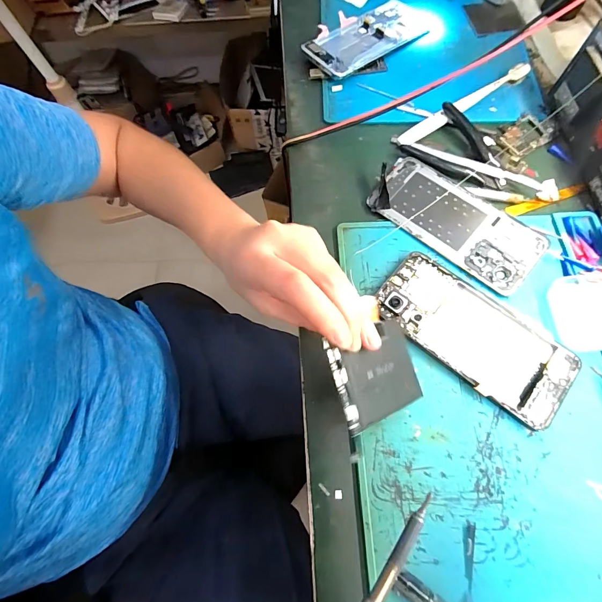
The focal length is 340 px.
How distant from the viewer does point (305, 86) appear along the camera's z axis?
414mm

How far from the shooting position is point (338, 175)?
0.364 m

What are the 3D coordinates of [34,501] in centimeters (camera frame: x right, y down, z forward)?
(-22.2, 16.7, 28.2)

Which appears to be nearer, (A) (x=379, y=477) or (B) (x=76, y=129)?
(A) (x=379, y=477)

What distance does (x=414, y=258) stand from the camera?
308mm

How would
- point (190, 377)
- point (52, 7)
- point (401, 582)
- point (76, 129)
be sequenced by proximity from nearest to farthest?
1. point (401, 582)
2. point (76, 129)
3. point (190, 377)
4. point (52, 7)

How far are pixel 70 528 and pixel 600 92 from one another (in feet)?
2.061

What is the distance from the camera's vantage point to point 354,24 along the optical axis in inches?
17.21

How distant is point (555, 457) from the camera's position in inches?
9.83

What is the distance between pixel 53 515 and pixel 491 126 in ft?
1.910

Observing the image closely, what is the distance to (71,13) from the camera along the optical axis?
2.773ft

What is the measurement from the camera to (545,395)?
0.846 ft

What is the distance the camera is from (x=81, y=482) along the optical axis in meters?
0.307

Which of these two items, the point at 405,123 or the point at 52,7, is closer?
the point at 405,123

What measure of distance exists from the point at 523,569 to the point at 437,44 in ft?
1.779

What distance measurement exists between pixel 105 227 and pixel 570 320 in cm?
137.7

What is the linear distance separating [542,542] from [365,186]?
324 millimetres

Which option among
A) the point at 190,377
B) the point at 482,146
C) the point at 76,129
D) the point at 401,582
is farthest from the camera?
the point at 190,377

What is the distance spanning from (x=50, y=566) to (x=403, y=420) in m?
0.372

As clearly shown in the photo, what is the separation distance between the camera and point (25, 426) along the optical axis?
256mm

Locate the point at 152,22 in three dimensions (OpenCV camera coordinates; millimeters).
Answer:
(-378, -711, 862)

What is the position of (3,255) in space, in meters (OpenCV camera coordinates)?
(-0.218, -0.033, 0.247)

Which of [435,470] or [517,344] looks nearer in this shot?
[435,470]
